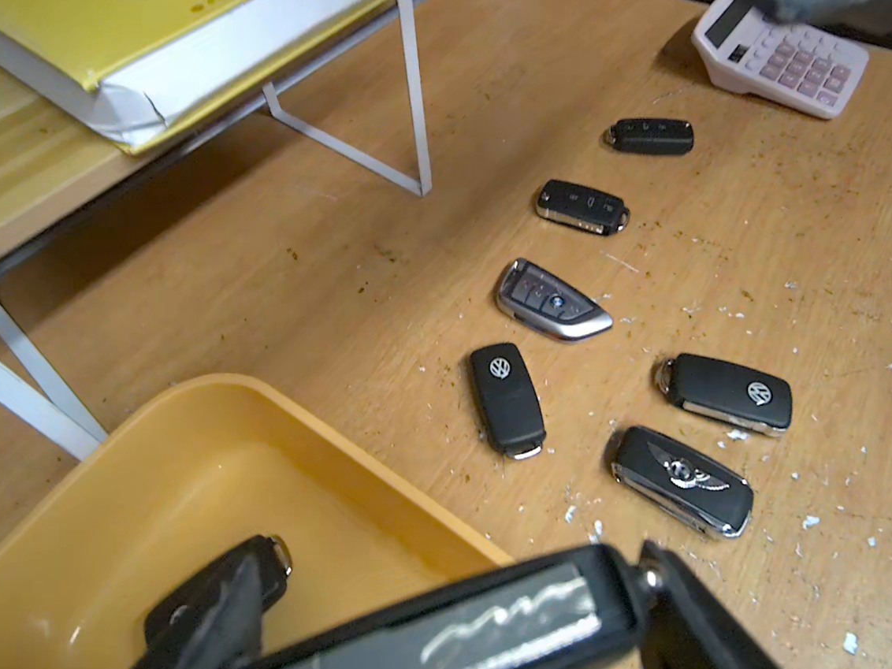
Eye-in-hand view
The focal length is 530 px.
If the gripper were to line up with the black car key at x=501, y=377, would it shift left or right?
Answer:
right
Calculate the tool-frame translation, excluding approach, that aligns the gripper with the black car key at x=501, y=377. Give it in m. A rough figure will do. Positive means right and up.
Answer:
(0.04, -0.11)
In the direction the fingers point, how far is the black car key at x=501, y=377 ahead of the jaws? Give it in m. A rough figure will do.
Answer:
0.20
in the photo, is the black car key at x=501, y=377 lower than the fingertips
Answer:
no
